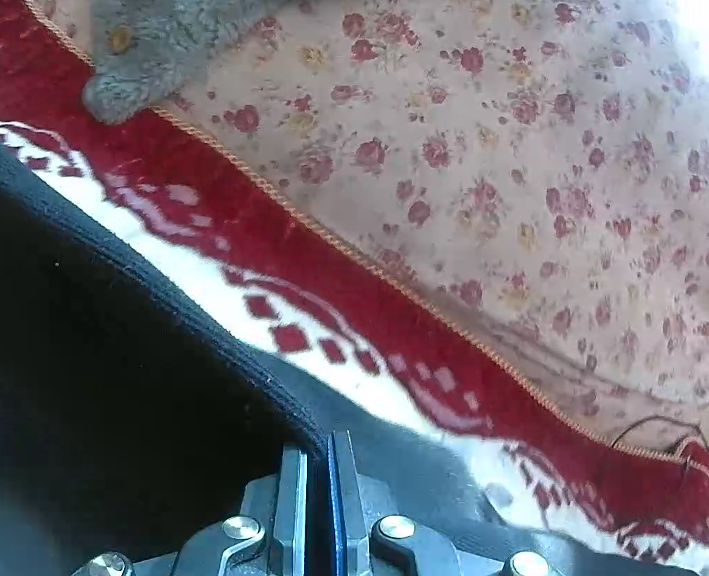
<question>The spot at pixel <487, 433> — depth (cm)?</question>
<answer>~34.3 centimetres</answer>
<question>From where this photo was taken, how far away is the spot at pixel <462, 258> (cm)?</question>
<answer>~40.3 centimetres</answer>
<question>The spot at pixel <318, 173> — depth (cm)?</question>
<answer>~37.5 centimetres</answer>
